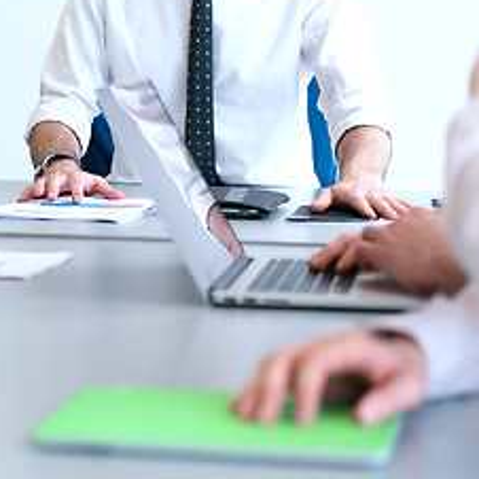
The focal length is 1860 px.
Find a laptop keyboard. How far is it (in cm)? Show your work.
Location: (299, 278)
Edges: (257, 276), (352, 282)
Size in pixels = √((352 − 257)² + (282 − 276)²) = 95 px
Physical size ≈ 9.6 cm
Distance from the camera = focal length × physical size ÷ size in pixels = 1860 × 9.6 ÷ 95 = 188.0 cm
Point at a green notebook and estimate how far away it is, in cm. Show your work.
Location: (206, 431)
Edges: (41, 422), (393, 444)
Size in pixels = √((393 − 41)² + (444 − 422)²) = 353 px
Physical size ≈ 25.3 cm
Distance from the camera = focal length × physical size ÷ size in pixels = 1860 × 25.3 ÷ 353 = 133.3 cm
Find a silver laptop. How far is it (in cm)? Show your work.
Location: (213, 225)
Edges: (98, 98), (395, 310)
Size in pixels = √((395 − 98)² + (310 − 98)²) = 365 px
Physical size ≈ 36.6 cm
Distance from the camera = focal length × physical size ÷ size in pixels = 1860 × 36.6 ÷ 365 = 186.5 cm
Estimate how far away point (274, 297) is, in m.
1.764
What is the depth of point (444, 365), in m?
1.376
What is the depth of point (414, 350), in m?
1.367
